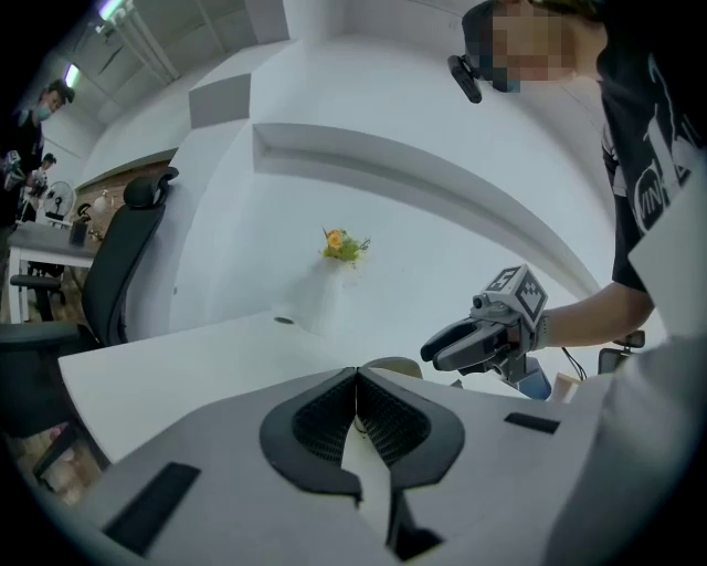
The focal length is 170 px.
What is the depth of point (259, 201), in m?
0.629
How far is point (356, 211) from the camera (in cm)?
64.8
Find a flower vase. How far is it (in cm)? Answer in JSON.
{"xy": [323, 310], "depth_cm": 49.3}
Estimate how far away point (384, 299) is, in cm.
63.6
